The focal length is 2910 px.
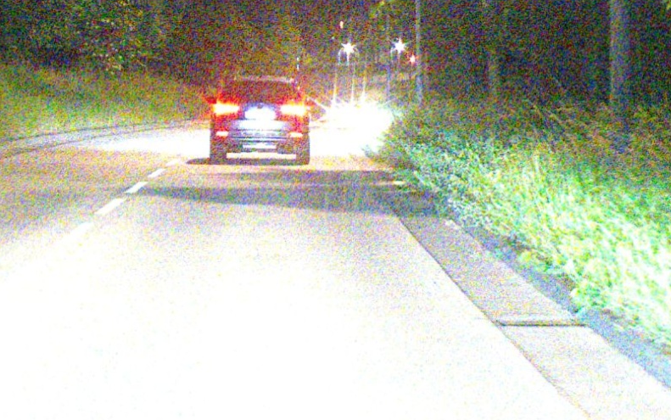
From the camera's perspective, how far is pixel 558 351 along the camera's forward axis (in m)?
16.4

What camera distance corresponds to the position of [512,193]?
88.7 ft

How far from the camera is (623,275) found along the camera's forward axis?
697 inches

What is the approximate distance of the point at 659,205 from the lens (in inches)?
697

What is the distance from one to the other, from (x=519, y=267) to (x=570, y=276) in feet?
8.74

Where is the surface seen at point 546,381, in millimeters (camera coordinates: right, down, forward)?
(1064, 859, 14690)

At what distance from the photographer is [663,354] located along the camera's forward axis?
50.6ft

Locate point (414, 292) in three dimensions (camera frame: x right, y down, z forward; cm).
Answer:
(56, 58, 2080)

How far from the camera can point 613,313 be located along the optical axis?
58.2 feet

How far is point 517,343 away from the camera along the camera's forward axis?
16740mm

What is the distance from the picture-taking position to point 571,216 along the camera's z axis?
2116cm

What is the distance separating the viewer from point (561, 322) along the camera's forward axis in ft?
59.9

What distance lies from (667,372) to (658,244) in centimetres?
243

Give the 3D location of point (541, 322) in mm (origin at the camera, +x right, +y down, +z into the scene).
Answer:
(1295, 699, 18308)
